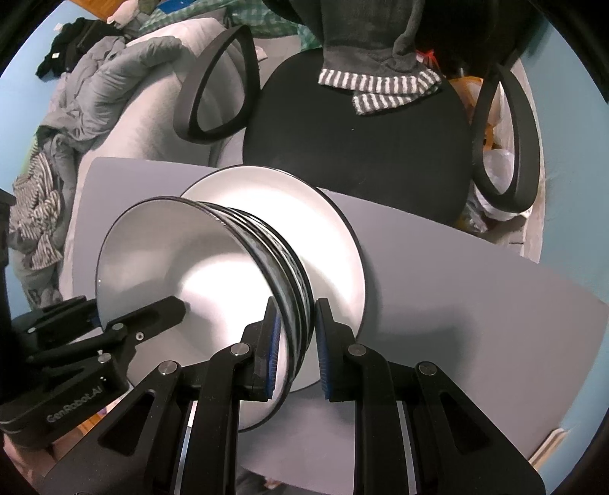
(1) Please report the distance between the lens and the chair seen at x=357, y=140.
Solution: 407 mm
(2) How far into the scene is point x=286, y=260, counting from the camera?
Solution: 104 mm
(3) Estimate depth: point x=257, y=400.
Solution: 63 mm
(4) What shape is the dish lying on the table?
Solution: Round
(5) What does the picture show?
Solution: A black robotic gripper holds a tilted stack of white, dark-rimmed dishes over a similar dish on a grey table, with a black office chair and a bed behind.
